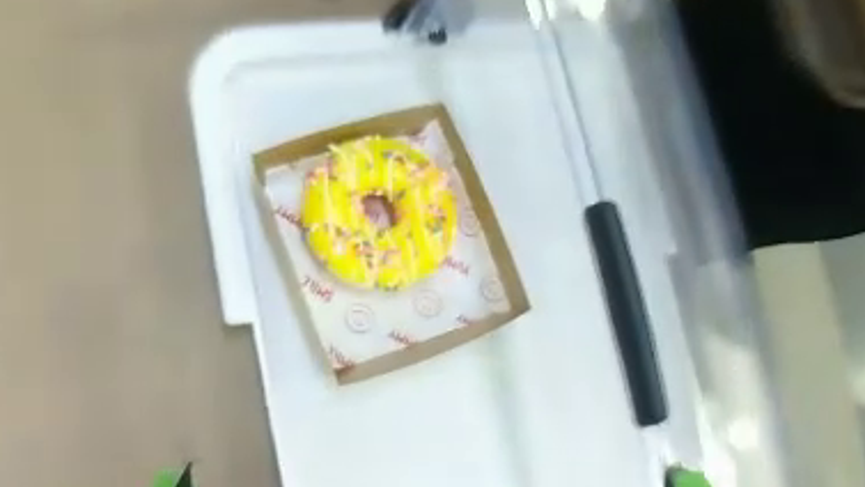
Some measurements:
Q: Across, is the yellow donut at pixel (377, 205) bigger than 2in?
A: yes
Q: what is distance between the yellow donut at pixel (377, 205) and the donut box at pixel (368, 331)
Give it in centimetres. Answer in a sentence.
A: The distance separating the yellow donut at pixel (377, 205) and the donut box at pixel (368, 331) is roughly 7cm.
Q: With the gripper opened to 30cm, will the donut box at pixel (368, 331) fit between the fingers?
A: yes
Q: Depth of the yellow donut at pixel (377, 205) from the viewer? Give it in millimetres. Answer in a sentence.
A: From the viewpoint of this photo, the yellow donut at pixel (377, 205) is 491mm away.
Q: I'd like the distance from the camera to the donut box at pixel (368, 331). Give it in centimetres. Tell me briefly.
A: The depth of the donut box at pixel (368, 331) is 49cm.
